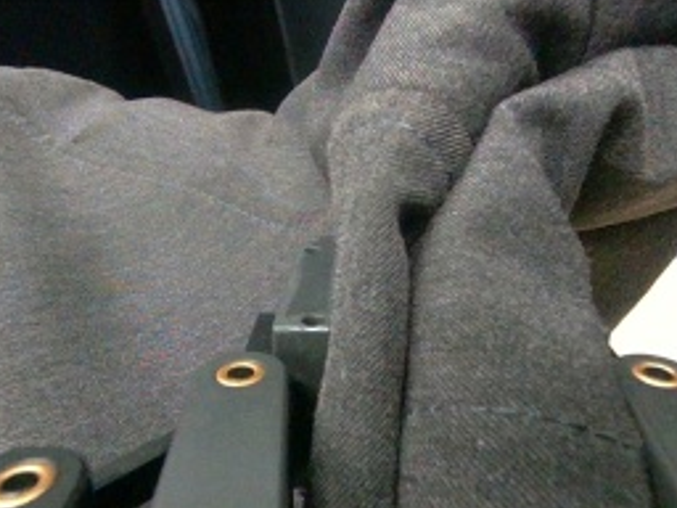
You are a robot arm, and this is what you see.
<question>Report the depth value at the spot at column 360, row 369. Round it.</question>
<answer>7 centimetres</answer>
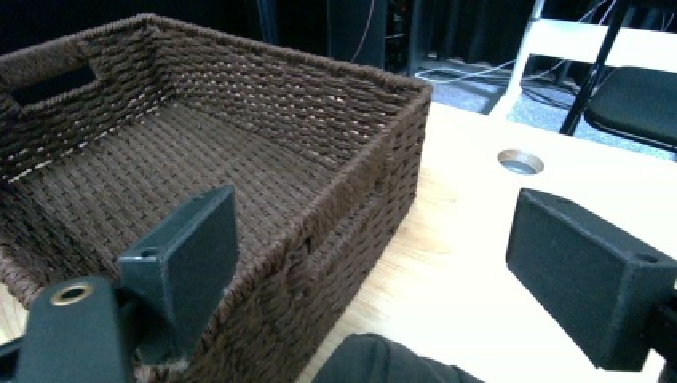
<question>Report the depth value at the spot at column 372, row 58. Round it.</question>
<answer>164 centimetres</answer>
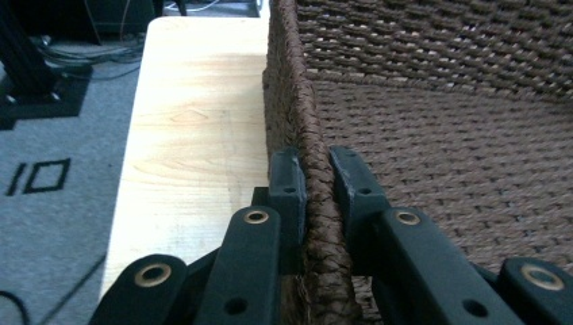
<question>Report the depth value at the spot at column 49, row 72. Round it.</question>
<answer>110 centimetres</answer>
